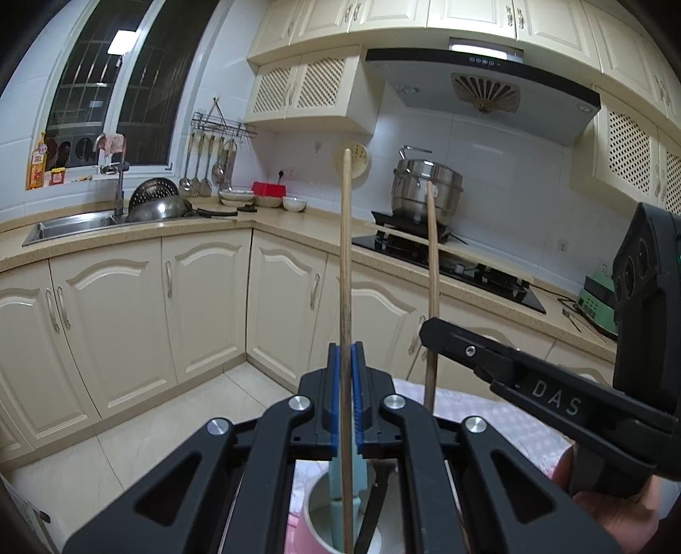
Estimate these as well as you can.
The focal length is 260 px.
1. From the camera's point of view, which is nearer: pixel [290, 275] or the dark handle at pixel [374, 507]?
Out of pixel [290, 275] and the dark handle at pixel [374, 507], closest to the camera is the dark handle at pixel [374, 507].
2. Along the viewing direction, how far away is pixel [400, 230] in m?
The camera is separated from pixel [400, 230] by 0.940 meters.
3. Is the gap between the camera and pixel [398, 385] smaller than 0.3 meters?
No
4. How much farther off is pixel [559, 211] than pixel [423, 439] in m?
With pixel [423, 439] set to zero depth, pixel [559, 211] sits at 0.831 meters.
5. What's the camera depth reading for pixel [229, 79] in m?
From the lens, pixel [229, 79] is about 1.095 meters away.
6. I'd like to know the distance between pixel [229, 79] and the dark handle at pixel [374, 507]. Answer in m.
Pixel [229, 79] and the dark handle at pixel [374, 507] are 1.831 meters apart.
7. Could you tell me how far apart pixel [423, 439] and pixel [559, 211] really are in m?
Taking depth into account, pixel [423, 439] and pixel [559, 211] are 1.364 meters apart.
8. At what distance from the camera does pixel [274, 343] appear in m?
The z-distance from the camera to pixel [274, 343] is 1.184 meters.
